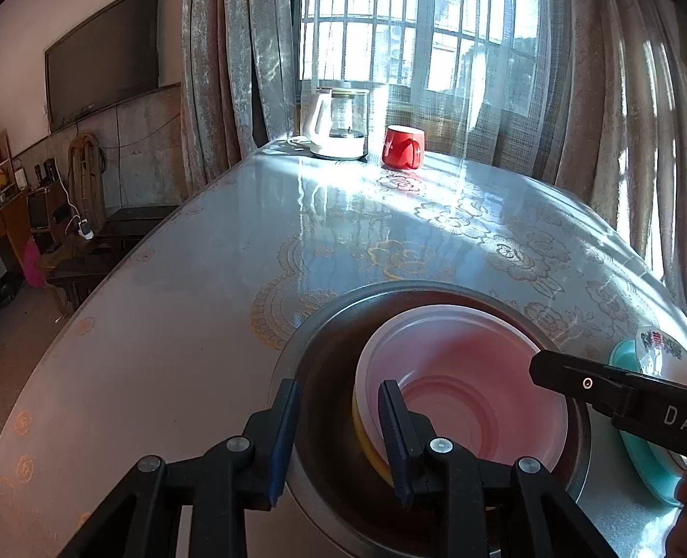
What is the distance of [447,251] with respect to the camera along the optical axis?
0.345 m

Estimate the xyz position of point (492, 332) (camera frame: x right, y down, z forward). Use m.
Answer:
(0.090, 0.031, 0.163)

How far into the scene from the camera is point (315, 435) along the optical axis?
12.1 centimetres

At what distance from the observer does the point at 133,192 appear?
1270 millimetres

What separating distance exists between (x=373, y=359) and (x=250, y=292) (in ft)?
0.520

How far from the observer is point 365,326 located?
177mm

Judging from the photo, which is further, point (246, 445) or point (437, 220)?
point (437, 220)

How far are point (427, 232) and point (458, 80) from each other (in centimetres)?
87.7

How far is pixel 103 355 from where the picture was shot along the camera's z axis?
0.189 m

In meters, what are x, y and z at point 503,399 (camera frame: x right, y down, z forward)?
(0.098, 0.071, 0.153)

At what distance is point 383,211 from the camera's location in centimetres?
42.1

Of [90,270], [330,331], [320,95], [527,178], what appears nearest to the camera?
[330,331]

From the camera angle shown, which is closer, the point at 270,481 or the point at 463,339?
the point at 270,481

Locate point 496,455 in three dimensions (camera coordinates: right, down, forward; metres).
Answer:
(0.091, 0.100, 0.136)

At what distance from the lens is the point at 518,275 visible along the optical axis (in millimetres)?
320

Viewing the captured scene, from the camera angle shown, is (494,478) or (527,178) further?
(527,178)

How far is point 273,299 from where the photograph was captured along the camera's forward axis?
25.9 cm

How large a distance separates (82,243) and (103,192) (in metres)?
0.318

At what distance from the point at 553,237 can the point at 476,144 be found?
0.729 metres

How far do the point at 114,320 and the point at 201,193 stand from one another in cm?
30.8

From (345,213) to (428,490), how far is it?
14.69 inches

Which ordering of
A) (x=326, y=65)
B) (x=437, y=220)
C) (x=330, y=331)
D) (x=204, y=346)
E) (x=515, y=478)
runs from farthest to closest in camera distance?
(x=326, y=65) → (x=437, y=220) → (x=204, y=346) → (x=330, y=331) → (x=515, y=478)

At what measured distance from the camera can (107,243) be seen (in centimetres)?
115.0
